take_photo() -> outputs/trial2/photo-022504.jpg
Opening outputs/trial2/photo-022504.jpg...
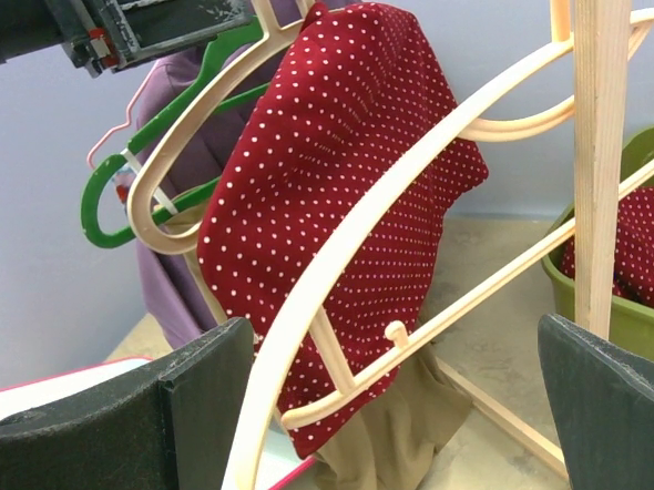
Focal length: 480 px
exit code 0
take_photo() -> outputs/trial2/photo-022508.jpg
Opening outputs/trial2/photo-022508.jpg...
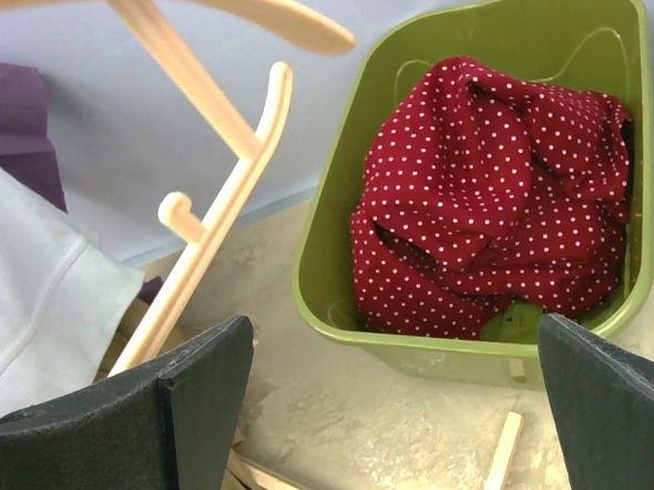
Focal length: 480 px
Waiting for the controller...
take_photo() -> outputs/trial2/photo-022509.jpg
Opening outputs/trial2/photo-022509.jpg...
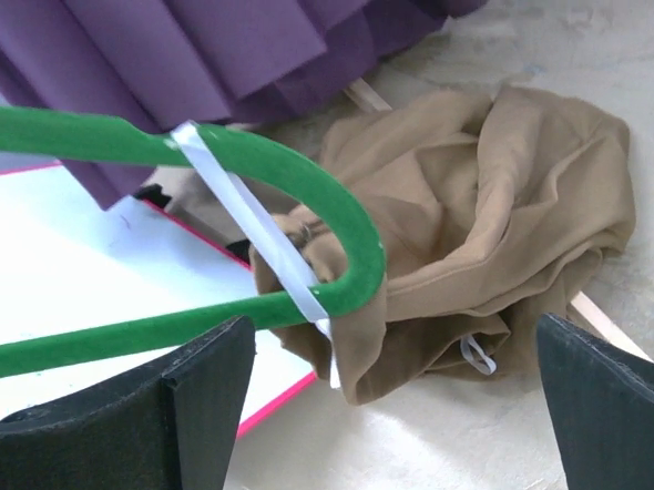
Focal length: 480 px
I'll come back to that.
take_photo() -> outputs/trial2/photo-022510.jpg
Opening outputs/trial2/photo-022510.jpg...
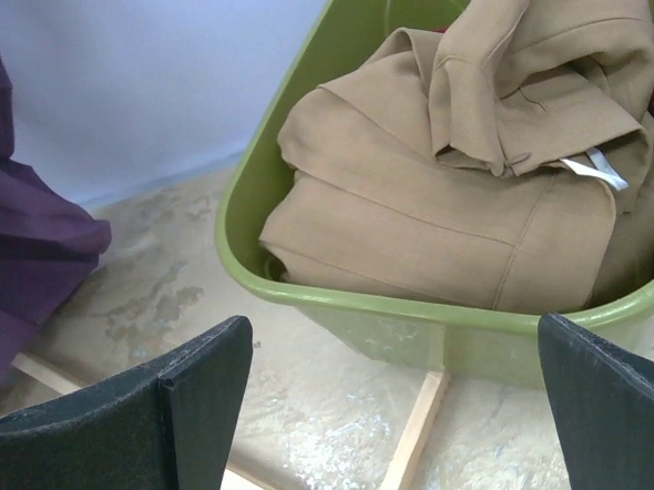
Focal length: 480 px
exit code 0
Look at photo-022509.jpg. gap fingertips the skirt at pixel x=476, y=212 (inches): 6.6
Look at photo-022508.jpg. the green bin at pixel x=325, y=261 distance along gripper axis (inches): 8.0
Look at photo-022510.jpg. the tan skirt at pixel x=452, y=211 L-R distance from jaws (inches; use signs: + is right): 1.2
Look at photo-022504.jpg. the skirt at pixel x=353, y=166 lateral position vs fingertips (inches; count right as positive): -1.5
